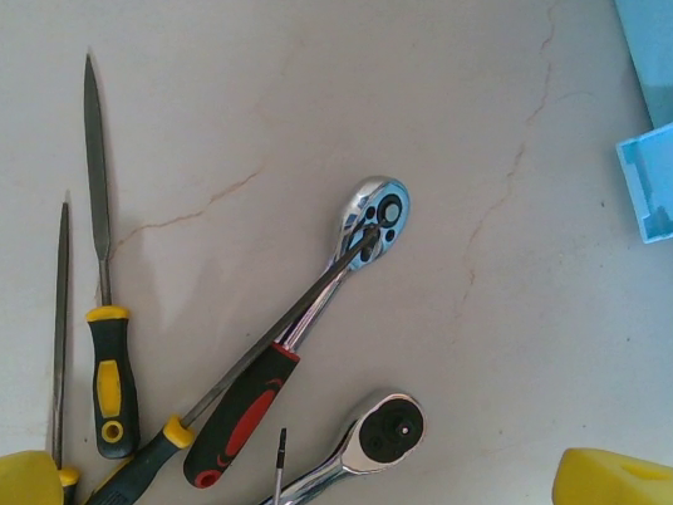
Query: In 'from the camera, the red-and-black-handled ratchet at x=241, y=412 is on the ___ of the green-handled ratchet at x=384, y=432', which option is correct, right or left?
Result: left
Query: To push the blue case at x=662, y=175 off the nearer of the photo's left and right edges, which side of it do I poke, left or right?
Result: left
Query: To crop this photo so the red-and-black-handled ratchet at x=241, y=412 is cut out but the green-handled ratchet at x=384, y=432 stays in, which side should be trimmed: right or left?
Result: left
